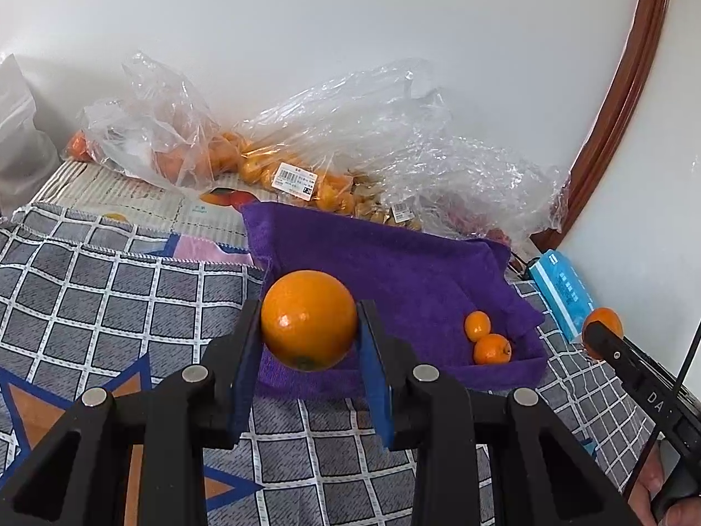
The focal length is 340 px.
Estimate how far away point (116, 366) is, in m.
0.206
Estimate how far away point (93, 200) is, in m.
0.328
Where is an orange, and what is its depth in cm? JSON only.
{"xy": [308, 320], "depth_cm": 9.9}
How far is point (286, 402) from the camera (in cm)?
23.3
